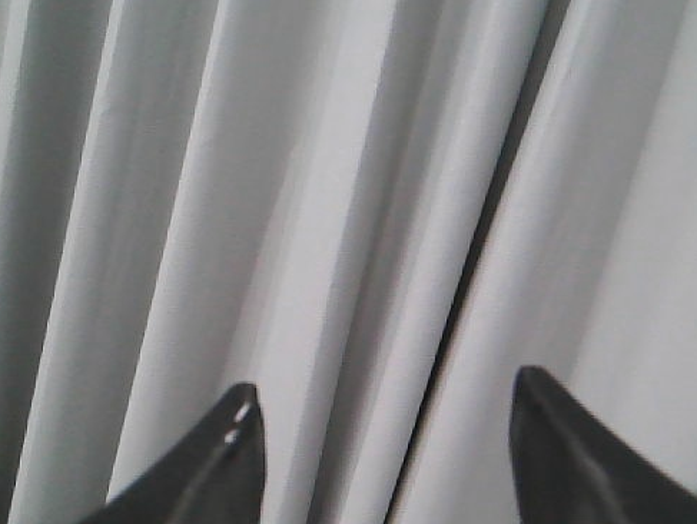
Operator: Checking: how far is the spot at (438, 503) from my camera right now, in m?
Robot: 0.594 meters
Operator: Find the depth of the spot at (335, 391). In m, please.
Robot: 0.625 meters
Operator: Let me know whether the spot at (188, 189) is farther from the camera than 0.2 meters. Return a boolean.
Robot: true
